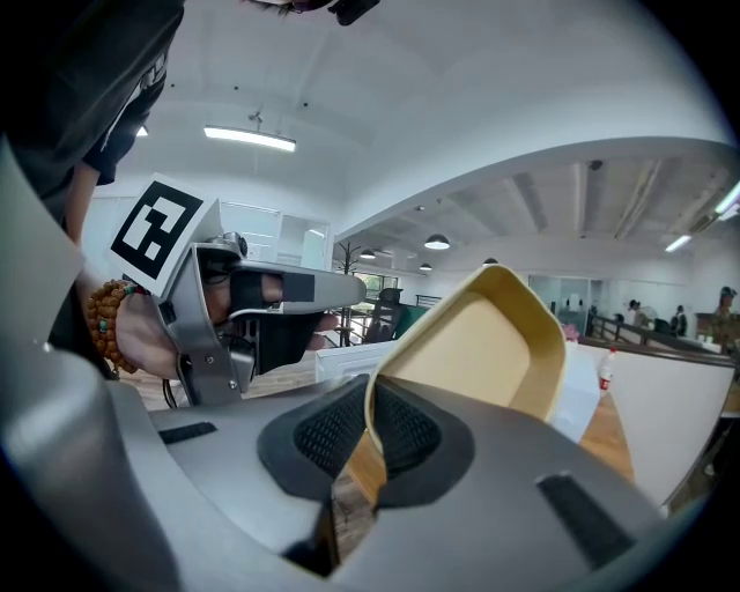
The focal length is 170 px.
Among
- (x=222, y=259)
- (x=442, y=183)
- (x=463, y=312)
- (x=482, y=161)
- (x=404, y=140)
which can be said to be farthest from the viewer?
(x=404, y=140)

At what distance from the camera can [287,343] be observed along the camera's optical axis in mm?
150

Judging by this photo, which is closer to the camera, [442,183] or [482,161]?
[482,161]

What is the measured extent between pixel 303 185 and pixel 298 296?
368.0 centimetres

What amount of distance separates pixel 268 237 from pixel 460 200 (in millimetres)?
4221

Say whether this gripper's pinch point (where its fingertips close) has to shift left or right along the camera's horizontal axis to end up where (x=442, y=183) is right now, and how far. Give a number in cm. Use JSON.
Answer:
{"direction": "right", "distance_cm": 63.5}

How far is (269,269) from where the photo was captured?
10.6 cm

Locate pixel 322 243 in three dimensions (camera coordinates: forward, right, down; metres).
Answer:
(3.374, -1.002, -1.005)

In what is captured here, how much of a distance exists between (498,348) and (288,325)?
19.4 centimetres

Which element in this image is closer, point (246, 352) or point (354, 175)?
point (246, 352)

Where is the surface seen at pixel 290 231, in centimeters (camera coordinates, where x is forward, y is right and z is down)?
(318.6, -160.9, -122.1)

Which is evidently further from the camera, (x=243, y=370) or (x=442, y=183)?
(x=442, y=183)

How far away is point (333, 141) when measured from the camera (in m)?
2.43

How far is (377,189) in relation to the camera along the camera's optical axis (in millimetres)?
2244

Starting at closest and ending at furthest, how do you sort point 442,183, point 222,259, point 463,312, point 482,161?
point 222,259
point 463,312
point 482,161
point 442,183

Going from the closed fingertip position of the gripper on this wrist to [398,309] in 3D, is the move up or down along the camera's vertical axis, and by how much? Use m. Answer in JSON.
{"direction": "down", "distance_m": 0.096}

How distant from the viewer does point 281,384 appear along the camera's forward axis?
1.61 m

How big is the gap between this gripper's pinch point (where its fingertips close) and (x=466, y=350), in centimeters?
9.2

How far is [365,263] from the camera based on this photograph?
5574mm

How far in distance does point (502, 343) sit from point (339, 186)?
3.89m

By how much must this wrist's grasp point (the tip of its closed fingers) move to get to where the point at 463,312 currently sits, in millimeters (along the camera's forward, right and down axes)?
(33, 85, -36)

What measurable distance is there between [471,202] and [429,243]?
176.4cm

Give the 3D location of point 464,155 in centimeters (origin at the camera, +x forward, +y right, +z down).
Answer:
(113.6, 77.4, -115.5)

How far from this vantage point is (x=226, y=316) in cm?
10.2

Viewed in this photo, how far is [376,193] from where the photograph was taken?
2.26 metres

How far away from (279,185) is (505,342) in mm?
3738

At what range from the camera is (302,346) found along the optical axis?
0.16 m
